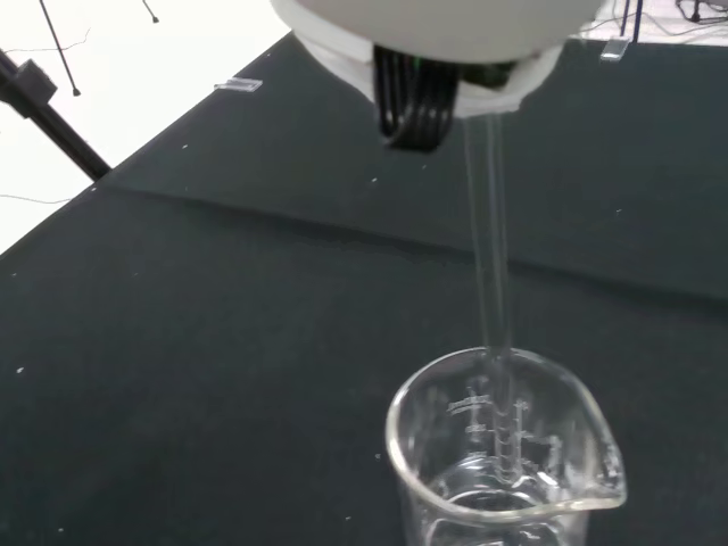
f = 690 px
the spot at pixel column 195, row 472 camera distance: 34.0 centimetres
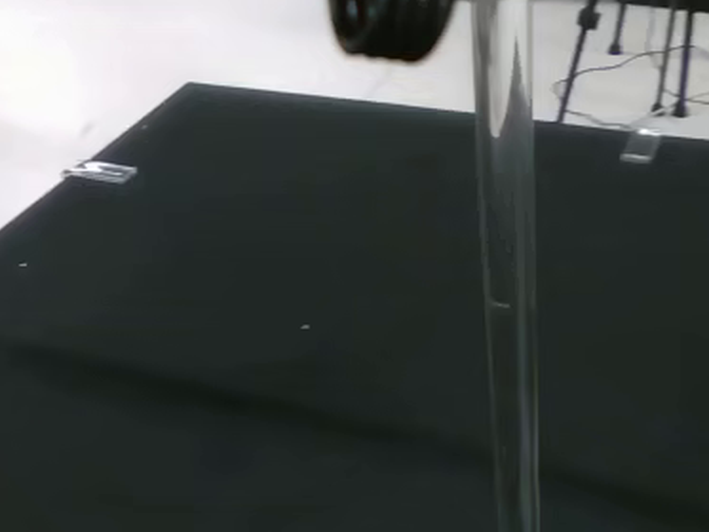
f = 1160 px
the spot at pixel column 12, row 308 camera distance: 63.3 centimetres
